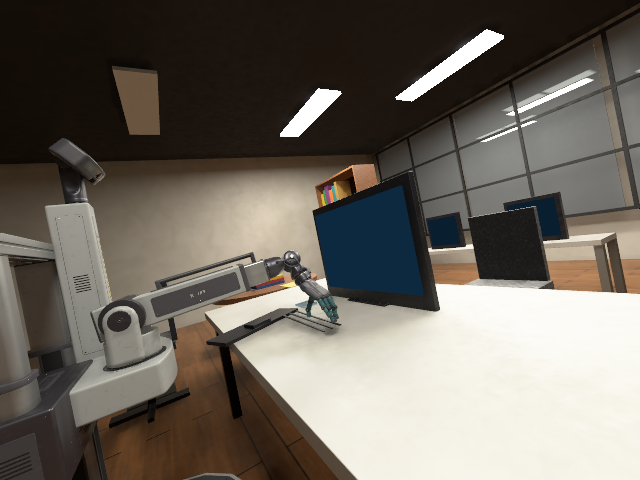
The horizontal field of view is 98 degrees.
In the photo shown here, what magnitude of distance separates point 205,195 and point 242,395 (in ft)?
13.921

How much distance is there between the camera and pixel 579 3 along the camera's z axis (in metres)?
3.115

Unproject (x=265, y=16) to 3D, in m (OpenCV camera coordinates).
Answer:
(-0.480, -1.968, 2.453)

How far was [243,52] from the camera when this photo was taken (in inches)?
111.67

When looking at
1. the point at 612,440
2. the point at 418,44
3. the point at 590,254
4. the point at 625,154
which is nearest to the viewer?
the point at 612,440

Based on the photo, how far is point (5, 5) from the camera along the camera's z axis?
1932mm

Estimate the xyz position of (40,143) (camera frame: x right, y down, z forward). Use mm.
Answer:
(-3795, -1310, 3781)

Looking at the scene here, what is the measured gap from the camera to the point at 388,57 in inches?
134.23

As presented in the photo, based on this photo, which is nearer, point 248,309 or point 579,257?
point 248,309

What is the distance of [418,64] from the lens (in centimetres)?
369.5

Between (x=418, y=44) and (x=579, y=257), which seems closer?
(x=418, y=44)

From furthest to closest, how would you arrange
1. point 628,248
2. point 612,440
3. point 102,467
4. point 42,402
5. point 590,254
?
1. point 590,254
2. point 628,248
3. point 102,467
4. point 42,402
5. point 612,440

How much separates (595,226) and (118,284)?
7.437 meters

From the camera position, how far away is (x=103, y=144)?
13.626 feet

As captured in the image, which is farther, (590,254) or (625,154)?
(590,254)

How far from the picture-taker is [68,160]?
0.853 metres

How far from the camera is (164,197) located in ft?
16.847

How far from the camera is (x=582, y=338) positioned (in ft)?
2.102

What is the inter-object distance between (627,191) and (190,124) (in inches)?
238.49

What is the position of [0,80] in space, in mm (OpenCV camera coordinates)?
(-2954, -1475, 2575)

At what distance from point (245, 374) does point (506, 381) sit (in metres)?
2.461

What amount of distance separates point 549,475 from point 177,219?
5724mm

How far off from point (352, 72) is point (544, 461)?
4036mm
